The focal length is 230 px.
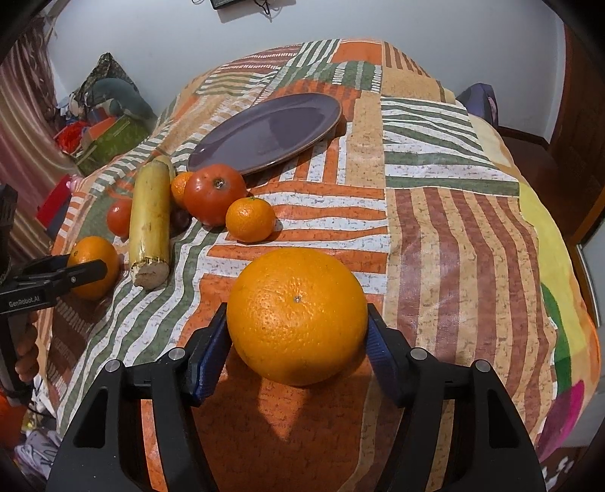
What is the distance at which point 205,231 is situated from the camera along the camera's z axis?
181 mm

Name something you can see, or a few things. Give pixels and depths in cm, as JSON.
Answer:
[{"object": "cloth-covered table", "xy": [454, 227], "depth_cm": 12.8}, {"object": "empty purple plate", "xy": [265, 133], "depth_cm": 26.1}, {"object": "small mandarin", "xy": [250, 220], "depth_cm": 14.7}]

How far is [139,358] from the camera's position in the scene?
0.109 meters

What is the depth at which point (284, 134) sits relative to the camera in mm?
246

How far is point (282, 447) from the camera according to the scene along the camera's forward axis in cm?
8.2

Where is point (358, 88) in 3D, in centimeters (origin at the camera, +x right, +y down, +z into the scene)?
(10.9, -28.4, 32.6)

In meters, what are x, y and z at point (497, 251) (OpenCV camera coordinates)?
(0.125, 0.000, 0.105)

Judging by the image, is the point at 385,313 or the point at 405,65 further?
the point at 405,65

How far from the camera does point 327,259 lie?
0.337 ft

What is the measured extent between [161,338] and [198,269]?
5.4cm

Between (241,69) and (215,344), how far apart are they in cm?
60.0

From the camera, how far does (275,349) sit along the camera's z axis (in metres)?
0.081

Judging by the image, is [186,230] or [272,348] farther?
[186,230]

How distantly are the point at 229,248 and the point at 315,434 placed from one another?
125 mm

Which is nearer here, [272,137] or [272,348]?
[272,348]

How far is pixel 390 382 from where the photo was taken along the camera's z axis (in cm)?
6.6

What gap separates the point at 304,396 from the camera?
97 mm

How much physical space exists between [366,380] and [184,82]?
166.3 centimetres
